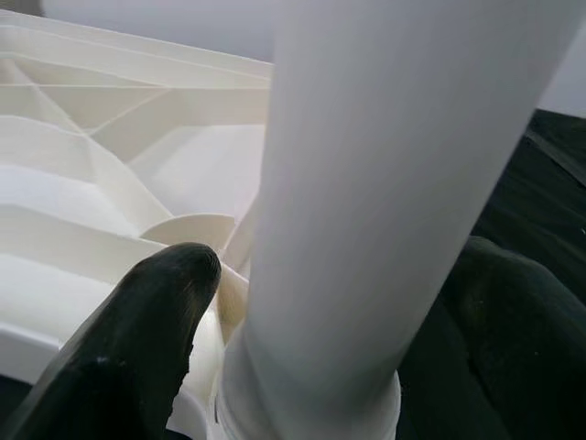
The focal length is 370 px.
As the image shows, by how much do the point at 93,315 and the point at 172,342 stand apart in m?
0.016

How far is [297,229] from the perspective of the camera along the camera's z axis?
6.4cm

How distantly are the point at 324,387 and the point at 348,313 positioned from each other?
2.5 centimetres

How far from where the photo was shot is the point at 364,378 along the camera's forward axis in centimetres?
7.6

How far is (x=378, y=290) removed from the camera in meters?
0.061

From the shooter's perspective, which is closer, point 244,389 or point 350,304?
point 350,304

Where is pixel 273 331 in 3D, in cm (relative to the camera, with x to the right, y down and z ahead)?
(-0.4, 2.3, 7.3)

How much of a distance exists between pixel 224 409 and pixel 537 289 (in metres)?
0.074

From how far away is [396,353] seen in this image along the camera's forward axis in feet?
0.271

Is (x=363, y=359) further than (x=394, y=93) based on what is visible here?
Yes

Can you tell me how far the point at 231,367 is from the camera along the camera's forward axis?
9.0 centimetres

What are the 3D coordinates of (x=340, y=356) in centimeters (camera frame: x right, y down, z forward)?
(0.9, 2.7, 7.0)

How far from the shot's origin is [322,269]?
61 mm

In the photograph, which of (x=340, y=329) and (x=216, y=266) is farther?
(x=216, y=266)

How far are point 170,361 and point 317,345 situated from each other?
1.14 inches

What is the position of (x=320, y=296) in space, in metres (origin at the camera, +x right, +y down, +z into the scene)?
(0.005, 0.014, 0.062)

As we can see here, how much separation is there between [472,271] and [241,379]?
0.057 m

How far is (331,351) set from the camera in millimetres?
69

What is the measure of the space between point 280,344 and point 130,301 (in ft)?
0.096

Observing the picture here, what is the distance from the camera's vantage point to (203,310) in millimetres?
84

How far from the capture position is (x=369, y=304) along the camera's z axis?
62 millimetres
